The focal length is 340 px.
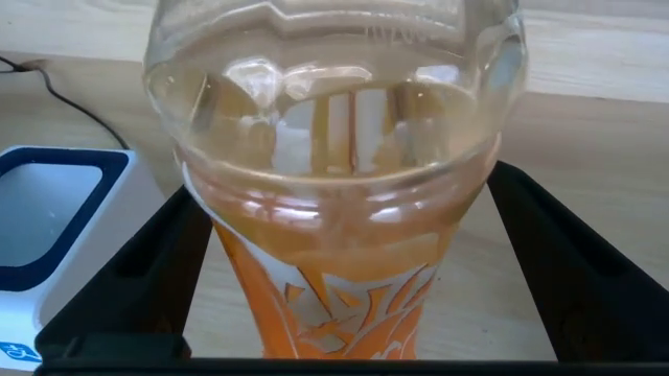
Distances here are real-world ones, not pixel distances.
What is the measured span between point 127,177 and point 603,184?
33.9cm

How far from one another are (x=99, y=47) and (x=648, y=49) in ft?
2.127

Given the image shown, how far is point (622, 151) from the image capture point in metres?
0.290

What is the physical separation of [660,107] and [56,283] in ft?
1.643

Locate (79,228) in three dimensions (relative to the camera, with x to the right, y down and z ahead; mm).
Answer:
(-129, 18, 173)

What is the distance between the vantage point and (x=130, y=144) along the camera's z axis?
0.327 metres

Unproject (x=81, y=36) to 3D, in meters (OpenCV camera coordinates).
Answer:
(-0.354, -0.221, 0.473)

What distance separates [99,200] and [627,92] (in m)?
0.465

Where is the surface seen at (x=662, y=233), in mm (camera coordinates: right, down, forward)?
(226, 28, 231)

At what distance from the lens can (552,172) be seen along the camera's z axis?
275 mm

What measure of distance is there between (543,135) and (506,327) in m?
0.200

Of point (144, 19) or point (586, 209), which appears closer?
point (586, 209)

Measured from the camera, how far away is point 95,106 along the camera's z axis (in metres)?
0.387

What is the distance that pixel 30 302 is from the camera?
14.8 centimetres

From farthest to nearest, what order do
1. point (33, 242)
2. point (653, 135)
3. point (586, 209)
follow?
point (653, 135) > point (586, 209) > point (33, 242)

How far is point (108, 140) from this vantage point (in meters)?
0.334

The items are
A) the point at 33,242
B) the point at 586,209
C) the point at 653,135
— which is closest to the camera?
the point at 33,242

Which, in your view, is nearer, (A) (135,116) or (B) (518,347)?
(B) (518,347)

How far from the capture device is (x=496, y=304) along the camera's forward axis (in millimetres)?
199

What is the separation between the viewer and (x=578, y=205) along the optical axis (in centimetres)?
25.1

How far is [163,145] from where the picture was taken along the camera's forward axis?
0.323m

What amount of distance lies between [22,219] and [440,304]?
237 mm

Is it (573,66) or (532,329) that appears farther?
(573,66)
